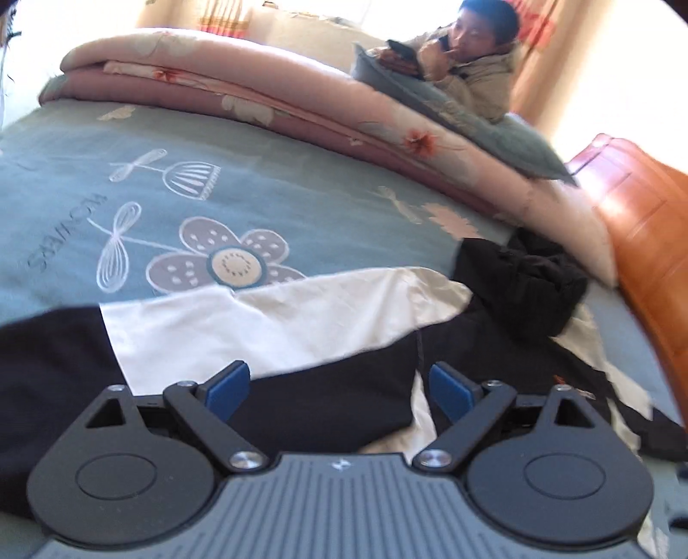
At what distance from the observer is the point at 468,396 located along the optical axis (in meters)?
0.096

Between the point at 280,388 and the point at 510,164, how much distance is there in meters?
0.786

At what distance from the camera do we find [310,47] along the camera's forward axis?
64.53 inches

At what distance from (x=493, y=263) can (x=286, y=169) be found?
0.367 meters

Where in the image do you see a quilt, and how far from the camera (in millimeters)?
(240,99), 601 millimeters

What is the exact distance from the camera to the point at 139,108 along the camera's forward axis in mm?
541

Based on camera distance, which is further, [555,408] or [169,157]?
[169,157]

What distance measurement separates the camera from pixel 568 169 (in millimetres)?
681

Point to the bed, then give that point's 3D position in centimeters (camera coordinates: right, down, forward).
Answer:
(301,202), at (-5.8, -12.9, 45.6)

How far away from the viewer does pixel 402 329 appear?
0.323 m

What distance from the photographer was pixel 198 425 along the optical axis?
0.236 feet

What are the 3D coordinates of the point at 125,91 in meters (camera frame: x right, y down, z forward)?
(-0.524, -0.482, 0.532)

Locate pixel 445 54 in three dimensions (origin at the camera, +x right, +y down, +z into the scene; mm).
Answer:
(300, -678, 704)

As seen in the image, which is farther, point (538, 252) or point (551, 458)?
point (538, 252)

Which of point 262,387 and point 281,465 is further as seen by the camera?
point 262,387

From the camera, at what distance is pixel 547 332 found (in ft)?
1.364

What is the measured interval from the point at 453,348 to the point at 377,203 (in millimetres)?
312

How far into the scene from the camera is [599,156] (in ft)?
3.791

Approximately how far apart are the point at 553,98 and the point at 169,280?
8.567ft
